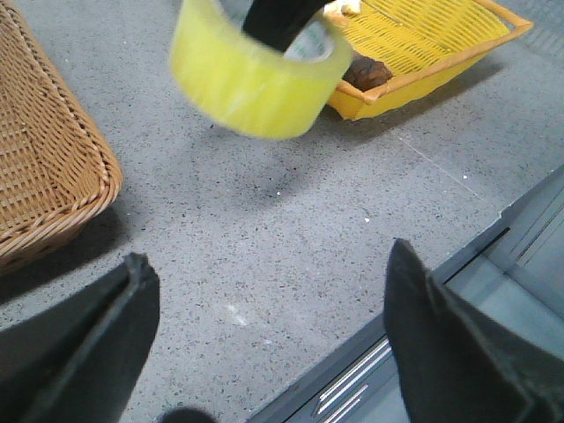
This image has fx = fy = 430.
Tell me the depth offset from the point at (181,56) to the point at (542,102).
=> The point at (542,102) is farther by 0.257 metres.
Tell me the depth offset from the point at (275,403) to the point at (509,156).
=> The point at (509,156) is farther by 0.171 metres.
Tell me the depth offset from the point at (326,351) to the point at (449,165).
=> The point at (449,165) is farther by 0.135 metres.
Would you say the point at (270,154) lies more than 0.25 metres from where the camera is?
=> yes
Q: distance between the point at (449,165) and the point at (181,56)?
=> Straight line: 0.286 metres.
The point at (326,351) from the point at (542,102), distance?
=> Estimated: 0.412 metres.
